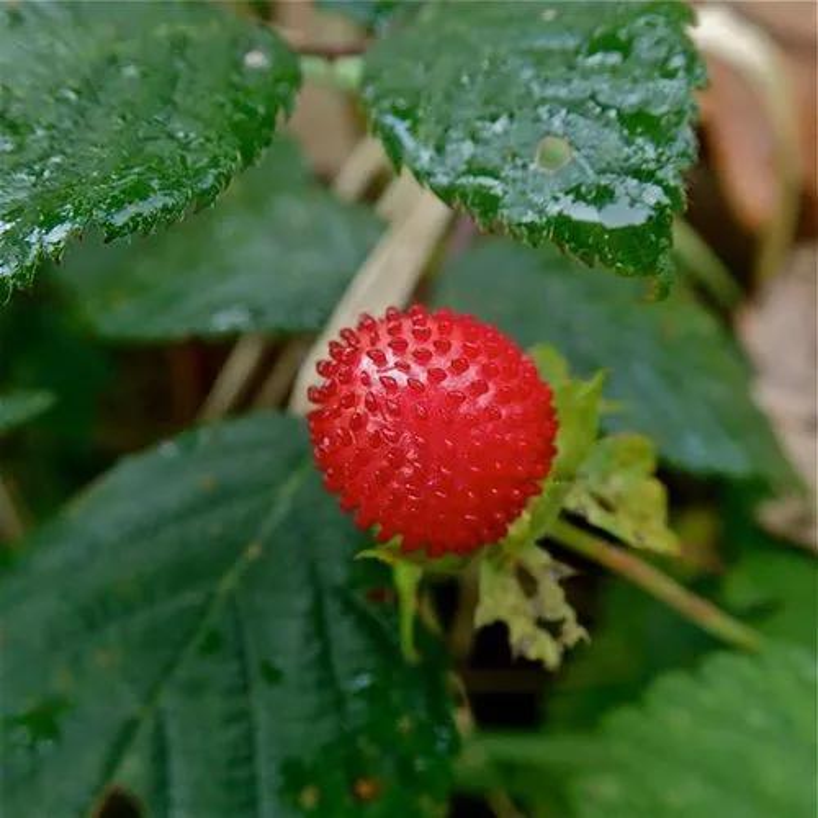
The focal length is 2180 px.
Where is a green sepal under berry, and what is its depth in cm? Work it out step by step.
Location: (575, 491)
Edge pixels: (408, 655), (617, 435)
Apparent span = √((617 - 408)² + (655 - 435)²) = 303 px
Actual span ≈ 1.4 cm
Distance from the camera = focal length · actual span / apparent span = 2180 · 1.4 / 303 = 10.1 cm
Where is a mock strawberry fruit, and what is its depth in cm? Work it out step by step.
Location: (431, 427)
Edge pixels: (342, 332), (516, 516)
Apparent span = √((516 - 342)² + (516 - 332)²) = 253 px
Actual span ≈ 1.1 cm
Distance from the camera = focal length · actual span / apparent span = 2180 · 1.1 / 253 = 9.5 cm
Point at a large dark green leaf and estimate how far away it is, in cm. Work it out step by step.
Location: (635, 352)
Edge pixels: (468, 254), (786, 467)
Apparent span = √((786 - 468)² + (467 - 254)²) = 383 px
Actual span ≈ 2.3 cm
Distance from the camera = focal length · actual span / apparent span = 2180 · 2.3 / 383 = 13.1 cm
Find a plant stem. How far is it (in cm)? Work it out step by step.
Location: (658, 586)
Edge pixels: (555, 525), (759, 647)
Apparent span = √((759 - 555)² + (647 - 525)²) = 238 px
Actual span ≈ 1.4 cm
Distance from the camera = focal length · actual span / apparent span = 2180 · 1.4 / 238 = 12.8 cm
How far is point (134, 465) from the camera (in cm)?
12.6
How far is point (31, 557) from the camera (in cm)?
12.2
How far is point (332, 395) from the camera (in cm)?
9.6
